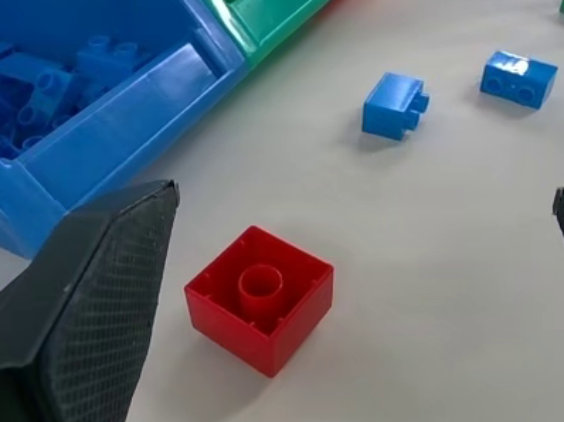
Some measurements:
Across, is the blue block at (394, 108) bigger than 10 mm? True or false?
True
